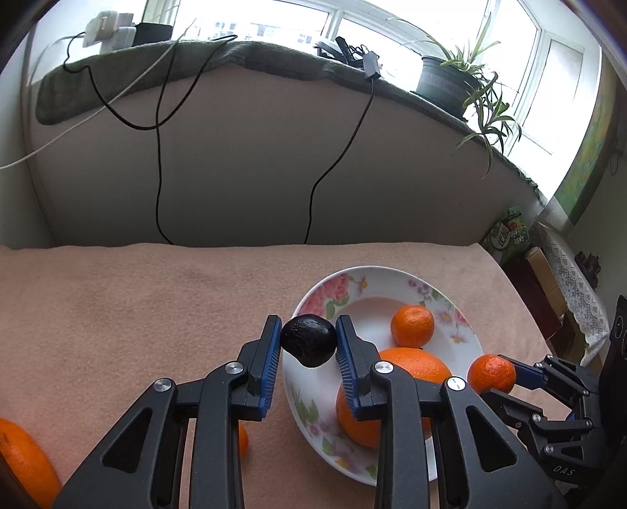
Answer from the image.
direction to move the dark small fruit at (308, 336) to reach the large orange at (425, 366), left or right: right
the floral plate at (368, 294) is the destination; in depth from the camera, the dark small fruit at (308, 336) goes farther
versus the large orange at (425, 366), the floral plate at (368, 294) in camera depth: farther
